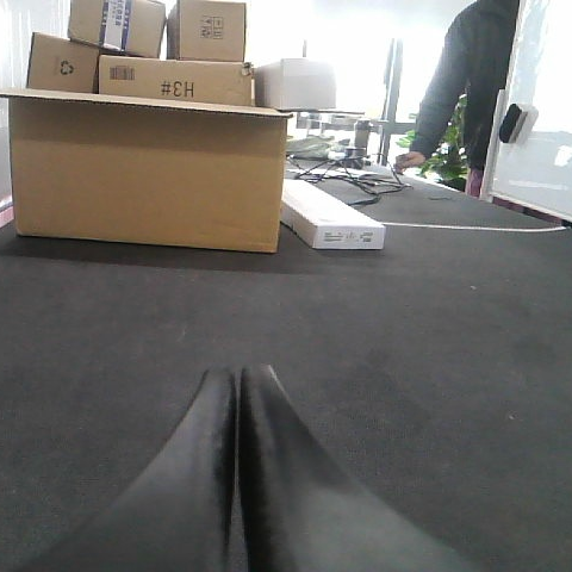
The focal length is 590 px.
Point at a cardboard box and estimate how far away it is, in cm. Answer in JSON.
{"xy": [110, 167], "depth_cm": 95.0}
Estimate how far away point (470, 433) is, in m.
0.493
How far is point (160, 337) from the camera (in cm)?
63.6
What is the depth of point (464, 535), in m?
0.374
